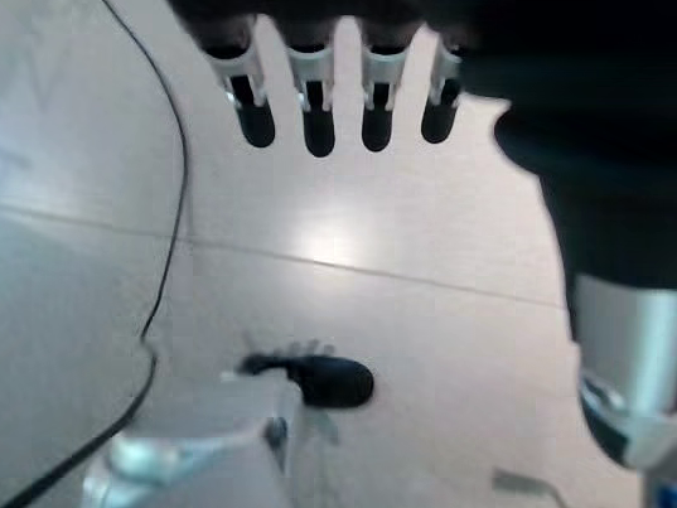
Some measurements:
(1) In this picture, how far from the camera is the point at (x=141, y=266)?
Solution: 60.0 centimeters
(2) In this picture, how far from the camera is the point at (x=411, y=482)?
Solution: 54.0 centimeters
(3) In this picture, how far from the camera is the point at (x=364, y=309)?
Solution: 59.1 centimeters
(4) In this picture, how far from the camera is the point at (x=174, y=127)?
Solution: 65.4 centimeters
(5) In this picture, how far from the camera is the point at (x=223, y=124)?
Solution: 65.2 centimeters
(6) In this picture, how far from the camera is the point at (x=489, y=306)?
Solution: 60.5 centimeters
